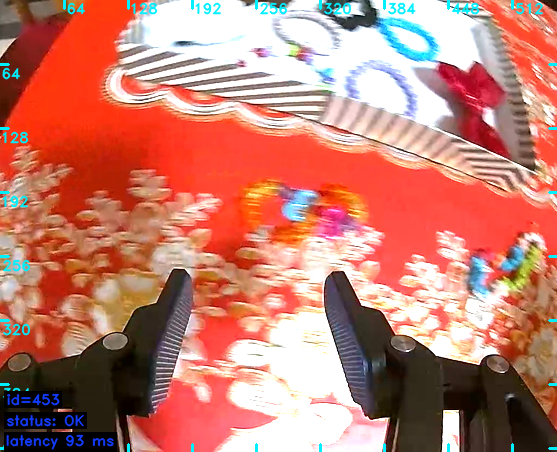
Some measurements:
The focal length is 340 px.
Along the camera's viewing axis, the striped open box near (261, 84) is 19.7 centimetres out.
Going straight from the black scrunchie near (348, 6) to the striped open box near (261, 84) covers 16.9 centimetres.
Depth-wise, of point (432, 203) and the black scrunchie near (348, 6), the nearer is point (432, 203).
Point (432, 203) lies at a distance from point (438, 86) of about 11.8 centimetres.
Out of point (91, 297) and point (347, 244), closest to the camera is point (91, 297).
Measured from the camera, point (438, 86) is 25.6 centimetres away.
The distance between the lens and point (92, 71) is 21.6 centimetres.
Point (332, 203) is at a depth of 20.7 centimetres.
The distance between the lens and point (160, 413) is 15.6 centimetres.
